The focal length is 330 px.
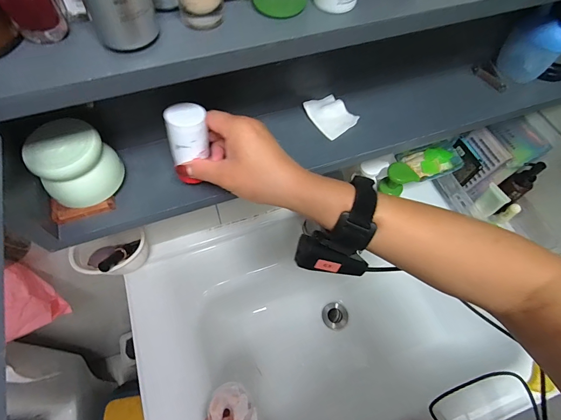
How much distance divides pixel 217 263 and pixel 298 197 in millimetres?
456

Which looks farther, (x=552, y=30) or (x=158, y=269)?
(x=158, y=269)

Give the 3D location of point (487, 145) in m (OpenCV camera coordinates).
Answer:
(0.425, -0.134, 0.678)

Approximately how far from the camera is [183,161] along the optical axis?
0.323 meters

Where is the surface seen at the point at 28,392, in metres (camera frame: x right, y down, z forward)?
(-0.663, 0.482, 0.848)

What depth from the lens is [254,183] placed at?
0.972ft

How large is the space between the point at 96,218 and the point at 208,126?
160 mm

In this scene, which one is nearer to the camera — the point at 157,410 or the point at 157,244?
the point at 157,410

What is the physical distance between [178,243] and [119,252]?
0.139 m

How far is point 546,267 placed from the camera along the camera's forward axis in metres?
0.268

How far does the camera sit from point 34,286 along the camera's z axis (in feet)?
1.831

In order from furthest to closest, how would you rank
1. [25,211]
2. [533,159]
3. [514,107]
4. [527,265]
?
1. [533,159]
2. [514,107]
3. [25,211]
4. [527,265]

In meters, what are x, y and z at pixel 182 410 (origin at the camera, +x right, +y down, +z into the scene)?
(-0.178, 0.361, 0.583)

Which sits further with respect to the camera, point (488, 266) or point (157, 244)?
point (157, 244)

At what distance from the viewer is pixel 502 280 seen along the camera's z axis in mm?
271

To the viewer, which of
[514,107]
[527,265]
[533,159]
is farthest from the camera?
[533,159]

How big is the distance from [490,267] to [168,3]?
338 mm

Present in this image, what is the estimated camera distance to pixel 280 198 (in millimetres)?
298

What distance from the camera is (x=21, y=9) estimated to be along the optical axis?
215mm

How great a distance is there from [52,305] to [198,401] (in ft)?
1.034

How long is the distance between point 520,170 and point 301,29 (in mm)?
579

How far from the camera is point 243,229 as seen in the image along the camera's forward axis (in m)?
0.703

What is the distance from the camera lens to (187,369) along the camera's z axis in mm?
627
